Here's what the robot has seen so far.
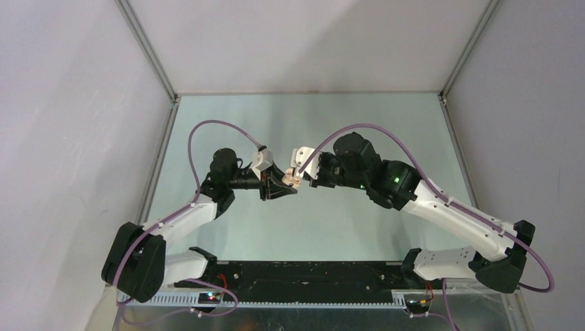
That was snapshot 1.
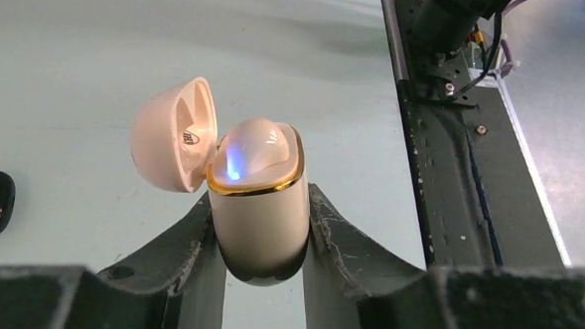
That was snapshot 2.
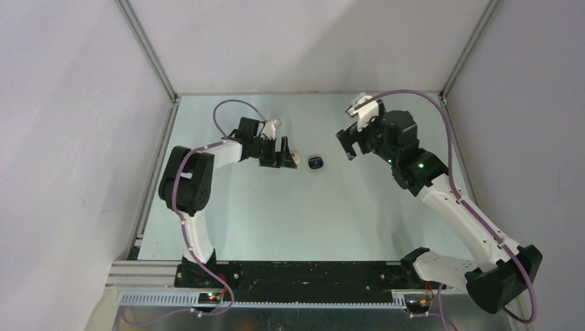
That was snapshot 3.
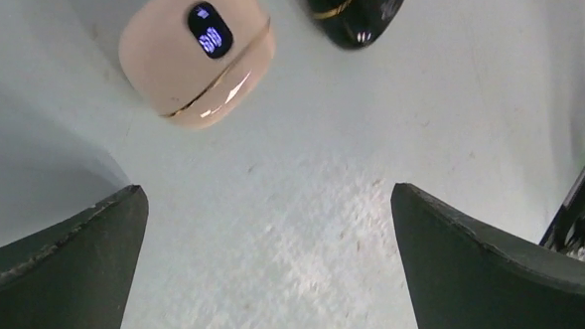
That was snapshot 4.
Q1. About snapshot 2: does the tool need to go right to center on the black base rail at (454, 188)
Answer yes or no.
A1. Yes

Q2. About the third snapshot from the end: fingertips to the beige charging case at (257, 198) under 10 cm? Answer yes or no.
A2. Yes

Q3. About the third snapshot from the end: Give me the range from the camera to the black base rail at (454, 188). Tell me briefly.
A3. 39.6 cm, roughly.

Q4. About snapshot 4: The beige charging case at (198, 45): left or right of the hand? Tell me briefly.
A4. I'd say left.

